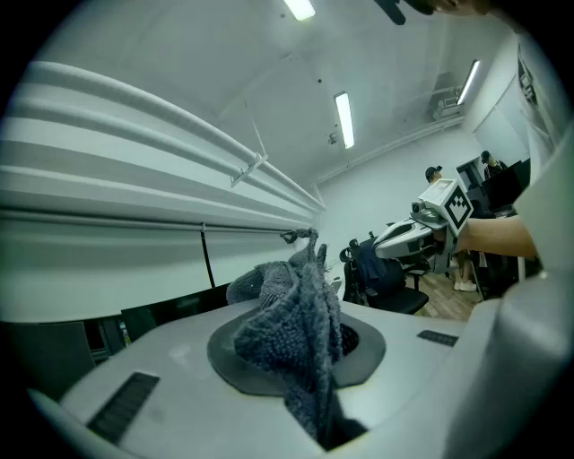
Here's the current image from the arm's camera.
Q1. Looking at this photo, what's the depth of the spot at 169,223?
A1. That's 84.9 cm.

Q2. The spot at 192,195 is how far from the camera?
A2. It's 97.2 cm away.

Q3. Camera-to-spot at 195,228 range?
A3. It's 104.3 cm away.

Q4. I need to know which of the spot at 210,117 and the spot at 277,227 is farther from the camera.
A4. The spot at 277,227 is more distant.

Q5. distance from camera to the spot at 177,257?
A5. It's roughly 84.8 cm from the lens.

